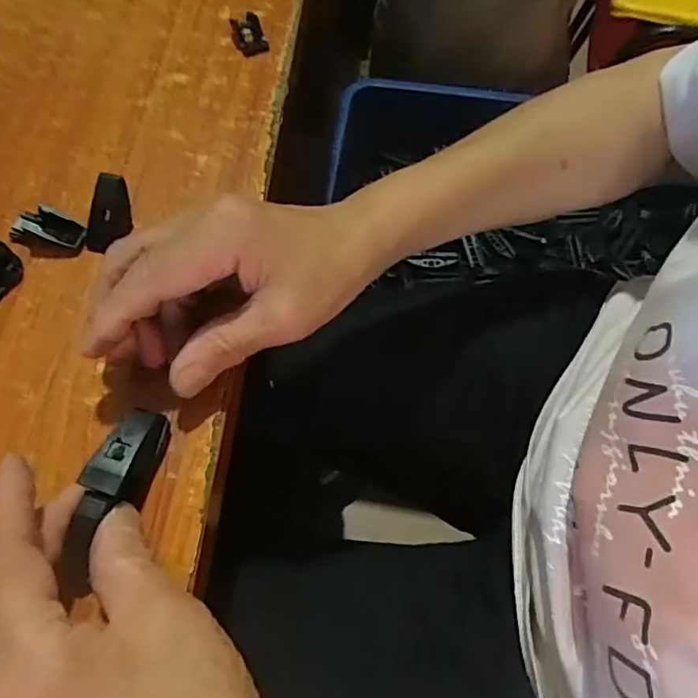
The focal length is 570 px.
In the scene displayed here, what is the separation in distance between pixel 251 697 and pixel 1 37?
439 millimetres

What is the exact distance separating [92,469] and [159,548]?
4.4 cm

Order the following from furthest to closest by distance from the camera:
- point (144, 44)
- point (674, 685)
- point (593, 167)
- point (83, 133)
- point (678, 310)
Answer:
point (144, 44), point (83, 133), point (593, 167), point (678, 310), point (674, 685)

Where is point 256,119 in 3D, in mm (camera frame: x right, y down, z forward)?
(-59, -147, 361)

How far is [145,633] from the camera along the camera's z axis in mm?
189

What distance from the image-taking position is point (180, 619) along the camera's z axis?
0.199 meters

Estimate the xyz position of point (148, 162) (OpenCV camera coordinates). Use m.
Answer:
(-0.121, -0.113, 0.343)

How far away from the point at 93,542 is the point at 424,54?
1105mm

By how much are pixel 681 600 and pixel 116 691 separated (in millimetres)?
188

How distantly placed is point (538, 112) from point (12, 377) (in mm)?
318

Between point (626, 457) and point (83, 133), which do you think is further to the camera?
point (83, 133)

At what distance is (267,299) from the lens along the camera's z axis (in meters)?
0.250

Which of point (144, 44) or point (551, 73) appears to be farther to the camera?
point (551, 73)

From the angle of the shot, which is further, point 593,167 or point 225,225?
point 593,167

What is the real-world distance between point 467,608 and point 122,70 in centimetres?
41.2

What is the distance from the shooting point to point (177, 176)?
341 mm

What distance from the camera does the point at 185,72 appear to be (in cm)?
37.7

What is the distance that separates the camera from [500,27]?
1.012 meters

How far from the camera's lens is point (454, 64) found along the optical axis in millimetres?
1125

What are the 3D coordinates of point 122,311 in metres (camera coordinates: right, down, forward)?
(-0.096, -0.016, 0.242)

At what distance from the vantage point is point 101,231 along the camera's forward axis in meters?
0.313

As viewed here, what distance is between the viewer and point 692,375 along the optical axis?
0.744ft

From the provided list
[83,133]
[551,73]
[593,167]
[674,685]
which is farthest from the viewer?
[551,73]
